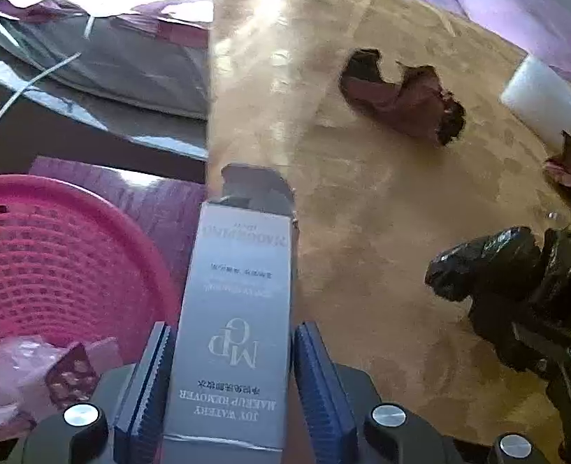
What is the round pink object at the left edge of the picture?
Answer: It looks like a pink plastic bowl or basket.
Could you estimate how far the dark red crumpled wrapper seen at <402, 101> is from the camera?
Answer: 229 mm
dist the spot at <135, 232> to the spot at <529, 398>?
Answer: 219 mm
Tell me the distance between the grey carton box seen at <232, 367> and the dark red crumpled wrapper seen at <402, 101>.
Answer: 184 mm
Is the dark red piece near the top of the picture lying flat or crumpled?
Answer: Crumpled.
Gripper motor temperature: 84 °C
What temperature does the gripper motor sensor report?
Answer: 84 °C
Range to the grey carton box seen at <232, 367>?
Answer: 101 mm
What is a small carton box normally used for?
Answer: It is used to hold and protect a product inside it.
